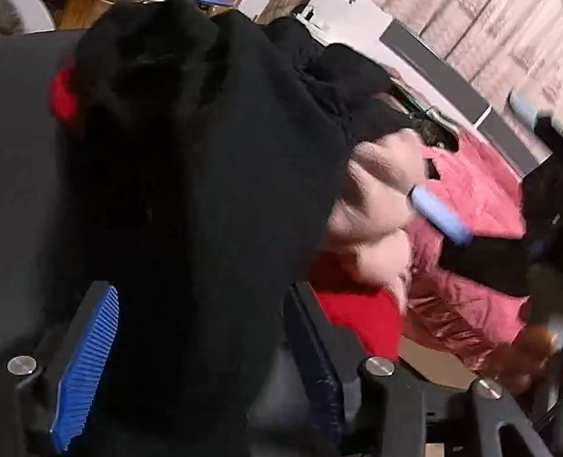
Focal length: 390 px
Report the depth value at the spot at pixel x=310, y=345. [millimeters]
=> 101
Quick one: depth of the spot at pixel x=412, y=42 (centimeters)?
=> 234.7
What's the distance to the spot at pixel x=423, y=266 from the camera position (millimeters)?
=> 913
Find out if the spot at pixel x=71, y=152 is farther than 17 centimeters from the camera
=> Yes
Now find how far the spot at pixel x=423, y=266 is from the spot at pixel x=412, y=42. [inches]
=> 79.7
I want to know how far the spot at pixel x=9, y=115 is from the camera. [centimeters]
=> 26.9
